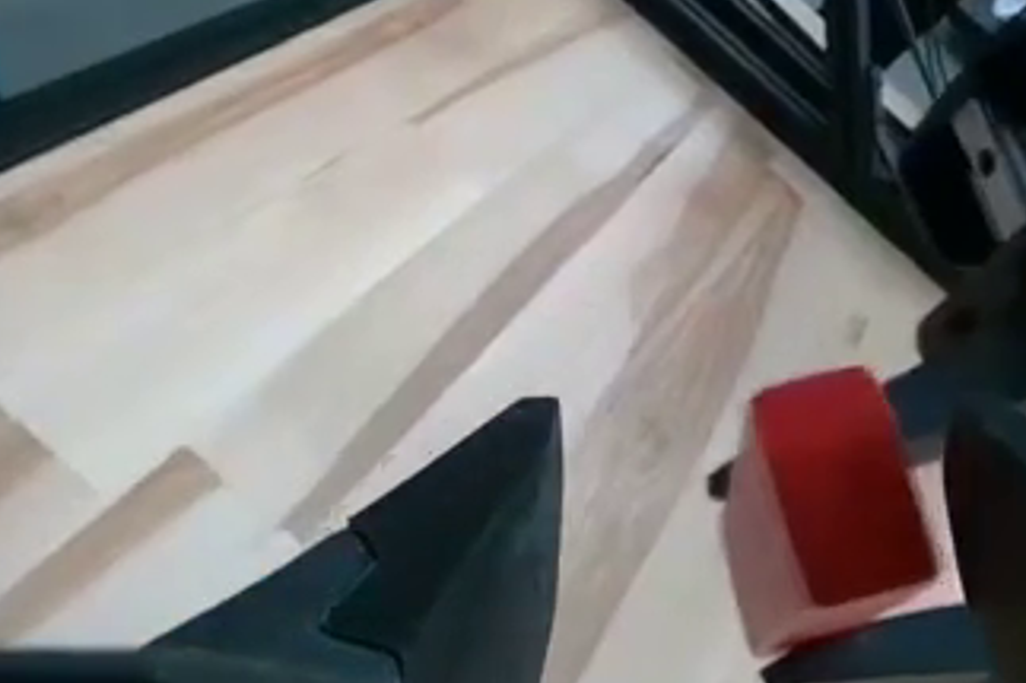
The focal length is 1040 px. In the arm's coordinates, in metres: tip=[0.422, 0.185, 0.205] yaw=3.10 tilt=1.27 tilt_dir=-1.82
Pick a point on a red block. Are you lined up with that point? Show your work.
Red block: pixel (821, 522)
Where the gripper would land if it went straight down: (744, 451)
Offset right in the picture: about 0.008 m
Offset up in the picture: about -0.007 m
Picture right, in the arm's axes = (cos(yaw), sin(yaw)) = (cos(3.10), sin(3.10)) = (-0.999, 0.042)
Picture up, in the arm's axes = (-sin(yaw), cos(yaw)) = (-0.042, -0.999)
Move = offset right * picture right + offset up * picture up = 0.008 * (-0.999, 0.042) + (-0.007) * (-0.042, -0.999) = (-0.008, 0.007) m
New position = tip + move = (0.422, 0.185) + (-0.008, 0.007) = (0.414, 0.192) m
Distance to move = sqrt((-0.008)^2 + 0.007^2) = 0.011 m
Lined up (within 0.02 m)? 0.011 < 0.02, so yes
